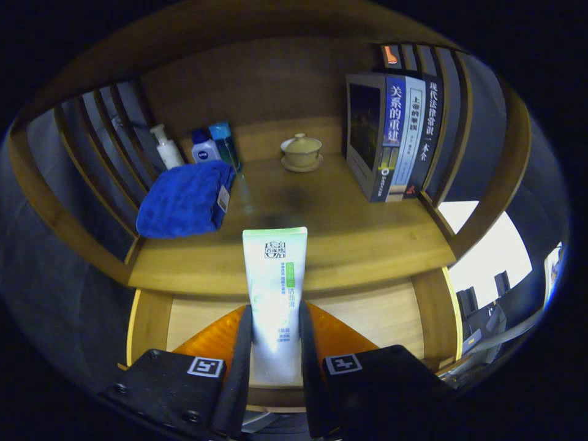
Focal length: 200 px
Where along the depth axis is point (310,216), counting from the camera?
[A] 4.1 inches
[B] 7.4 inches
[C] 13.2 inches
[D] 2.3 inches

[C] 13.2 inches

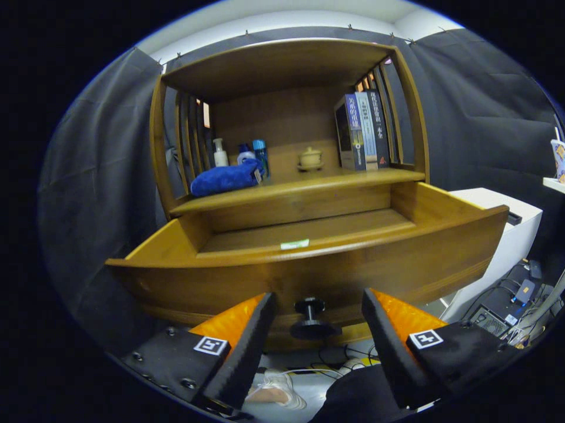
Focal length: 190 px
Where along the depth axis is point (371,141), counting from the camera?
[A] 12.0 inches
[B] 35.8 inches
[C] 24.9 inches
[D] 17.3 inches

[D] 17.3 inches

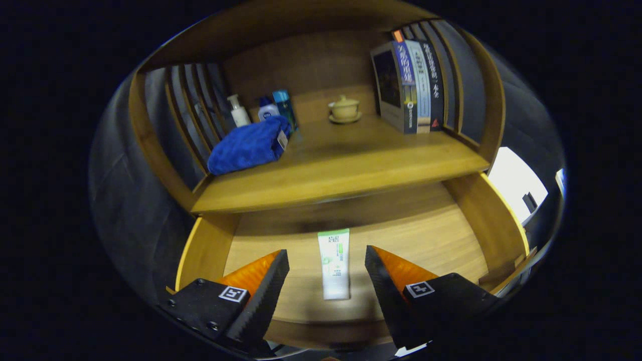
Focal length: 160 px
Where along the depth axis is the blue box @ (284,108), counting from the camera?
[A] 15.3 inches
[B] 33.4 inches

[A] 15.3 inches

